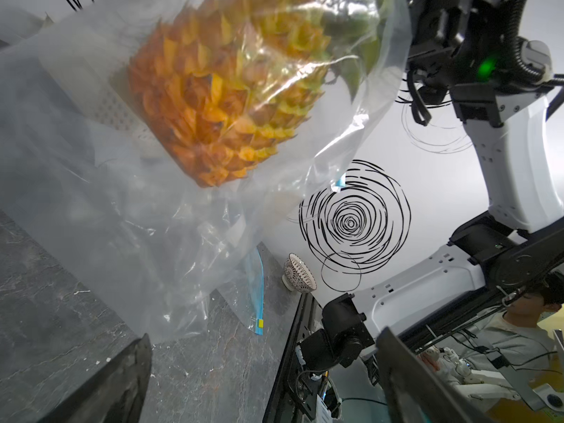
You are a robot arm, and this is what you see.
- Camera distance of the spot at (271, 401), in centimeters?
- 34.3 cm
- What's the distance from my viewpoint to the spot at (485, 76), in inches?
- 10.7 in
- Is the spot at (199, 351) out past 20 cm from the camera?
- yes
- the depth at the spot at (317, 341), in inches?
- 17.6 in
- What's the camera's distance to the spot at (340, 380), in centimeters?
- 55.5 cm
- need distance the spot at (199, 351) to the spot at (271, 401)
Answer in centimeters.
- 13.6 cm
